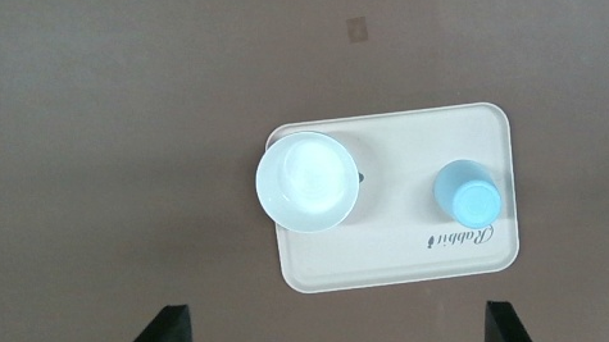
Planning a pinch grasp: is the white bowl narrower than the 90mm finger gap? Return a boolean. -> false
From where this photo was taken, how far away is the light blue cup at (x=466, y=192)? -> 546mm
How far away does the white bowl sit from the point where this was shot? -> 612mm
